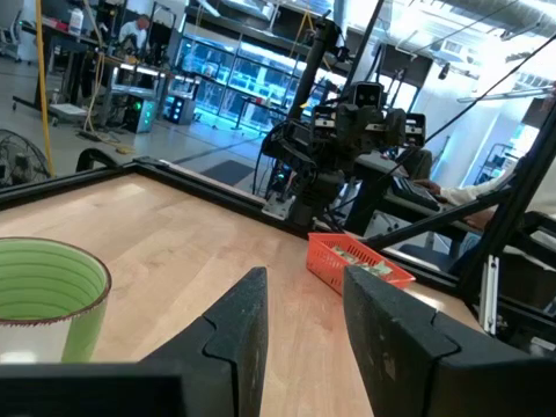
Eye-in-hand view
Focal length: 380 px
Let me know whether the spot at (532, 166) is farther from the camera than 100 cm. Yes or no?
No.

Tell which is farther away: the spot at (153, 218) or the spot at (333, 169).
The spot at (333, 169).

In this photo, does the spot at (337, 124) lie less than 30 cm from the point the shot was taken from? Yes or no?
No.

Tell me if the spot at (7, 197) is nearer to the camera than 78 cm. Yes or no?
Yes.

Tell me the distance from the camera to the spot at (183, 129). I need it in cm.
506.5 cm.

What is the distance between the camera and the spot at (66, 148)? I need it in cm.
343.3 cm.

